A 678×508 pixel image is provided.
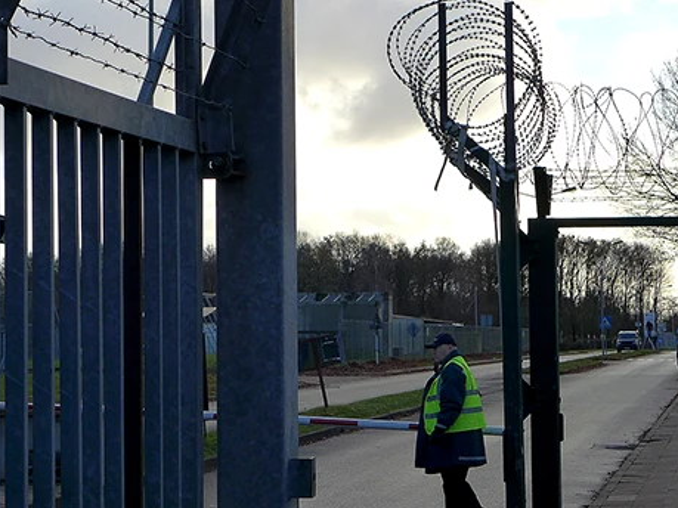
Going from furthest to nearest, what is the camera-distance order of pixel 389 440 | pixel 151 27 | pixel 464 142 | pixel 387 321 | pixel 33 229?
1. pixel 387 321
2. pixel 389 440
3. pixel 464 142
4. pixel 151 27
5. pixel 33 229

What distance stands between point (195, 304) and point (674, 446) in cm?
1903

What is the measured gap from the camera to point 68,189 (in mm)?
3270

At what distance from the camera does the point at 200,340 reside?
4.04 metres

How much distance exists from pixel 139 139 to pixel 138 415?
644mm

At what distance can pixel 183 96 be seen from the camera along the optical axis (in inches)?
159

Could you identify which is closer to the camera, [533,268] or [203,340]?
[203,340]

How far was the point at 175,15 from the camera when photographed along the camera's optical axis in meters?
4.01

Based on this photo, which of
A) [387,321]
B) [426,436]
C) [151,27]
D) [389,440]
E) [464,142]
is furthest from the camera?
[387,321]

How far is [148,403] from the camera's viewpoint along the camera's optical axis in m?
3.70

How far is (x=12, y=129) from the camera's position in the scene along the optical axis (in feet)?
10.0

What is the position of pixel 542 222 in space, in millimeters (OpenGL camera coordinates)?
(1086, 169, -8373)

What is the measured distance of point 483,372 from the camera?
5934 cm

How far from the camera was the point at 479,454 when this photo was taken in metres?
12.4

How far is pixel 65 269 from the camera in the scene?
10.8ft

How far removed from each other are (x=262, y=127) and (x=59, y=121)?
0.95m

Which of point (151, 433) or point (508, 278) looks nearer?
point (151, 433)

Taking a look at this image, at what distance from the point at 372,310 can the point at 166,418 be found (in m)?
75.3

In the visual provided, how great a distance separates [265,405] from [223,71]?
2.92 feet

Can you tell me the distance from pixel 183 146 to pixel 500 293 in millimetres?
4121

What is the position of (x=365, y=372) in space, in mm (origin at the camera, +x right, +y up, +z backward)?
(963, -4309, -57088)

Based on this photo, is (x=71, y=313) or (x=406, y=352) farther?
(x=406, y=352)

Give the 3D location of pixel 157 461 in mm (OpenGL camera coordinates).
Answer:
(-430, -491, -3732)
